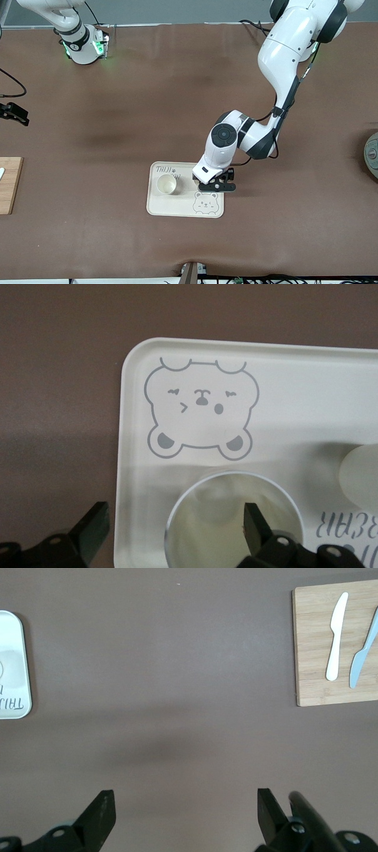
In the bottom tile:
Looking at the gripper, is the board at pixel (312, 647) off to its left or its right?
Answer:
right
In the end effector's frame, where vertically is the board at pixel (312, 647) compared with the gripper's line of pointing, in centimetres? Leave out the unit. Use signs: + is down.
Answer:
-13.6
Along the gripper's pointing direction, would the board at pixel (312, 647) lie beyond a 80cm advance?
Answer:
No.
